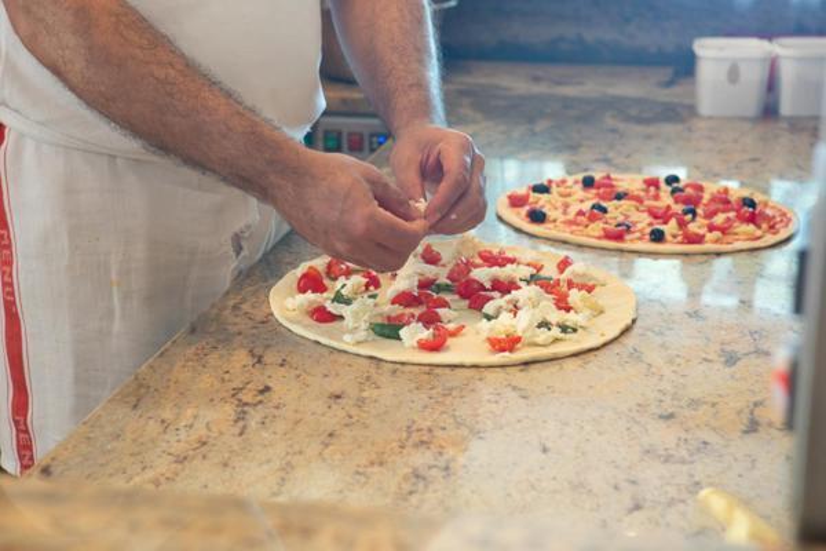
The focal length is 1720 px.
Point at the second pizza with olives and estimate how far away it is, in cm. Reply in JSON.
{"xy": [646, 215], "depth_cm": 186.4}
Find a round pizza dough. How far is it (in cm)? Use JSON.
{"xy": [468, 338], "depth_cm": 154.4}
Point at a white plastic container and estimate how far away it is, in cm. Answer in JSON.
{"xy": [731, 76], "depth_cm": 232.7}
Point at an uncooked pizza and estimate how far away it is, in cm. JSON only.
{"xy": [457, 305], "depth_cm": 162.5}
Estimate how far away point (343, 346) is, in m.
1.525
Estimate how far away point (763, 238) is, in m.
1.793
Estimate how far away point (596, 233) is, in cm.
180.5
